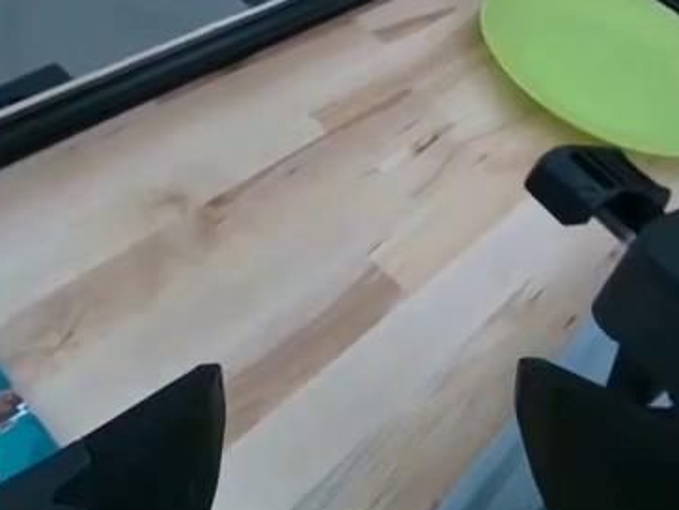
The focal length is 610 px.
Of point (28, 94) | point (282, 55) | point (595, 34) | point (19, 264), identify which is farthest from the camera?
point (28, 94)

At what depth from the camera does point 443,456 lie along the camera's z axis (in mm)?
343

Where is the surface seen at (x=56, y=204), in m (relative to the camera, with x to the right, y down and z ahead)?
(-0.182, -0.032, 0.383)

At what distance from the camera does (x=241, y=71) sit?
48.7 centimetres

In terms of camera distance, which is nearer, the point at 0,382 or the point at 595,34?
the point at 0,382

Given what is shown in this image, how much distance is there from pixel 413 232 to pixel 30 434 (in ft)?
0.891

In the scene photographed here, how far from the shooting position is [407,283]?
1.332ft

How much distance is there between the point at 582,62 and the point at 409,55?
177 mm

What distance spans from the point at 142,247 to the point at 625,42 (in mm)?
528

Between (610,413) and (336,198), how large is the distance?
0.360m

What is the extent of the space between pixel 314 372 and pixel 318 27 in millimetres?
329

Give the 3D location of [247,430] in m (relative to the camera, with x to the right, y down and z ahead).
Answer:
(-0.051, 0.097, 0.329)

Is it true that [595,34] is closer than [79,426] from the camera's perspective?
No

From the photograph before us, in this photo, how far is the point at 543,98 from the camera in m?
0.539

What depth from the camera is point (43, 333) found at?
33.7 centimetres

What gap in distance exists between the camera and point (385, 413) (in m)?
0.350

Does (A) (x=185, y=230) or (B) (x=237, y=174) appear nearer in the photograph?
(A) (x=185, y=230)

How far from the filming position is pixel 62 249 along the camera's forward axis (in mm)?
366

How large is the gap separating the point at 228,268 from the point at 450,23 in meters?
0.355

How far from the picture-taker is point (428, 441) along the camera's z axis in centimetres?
34.6

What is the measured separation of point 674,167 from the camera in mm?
539

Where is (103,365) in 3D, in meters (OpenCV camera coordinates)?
(-0.134, 0.063, 0.335)

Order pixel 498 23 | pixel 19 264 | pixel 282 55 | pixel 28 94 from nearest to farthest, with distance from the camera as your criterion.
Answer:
1. pixel 19 264
2. pixel 282 55
3. pixel 498 23
4. pixel 28 94
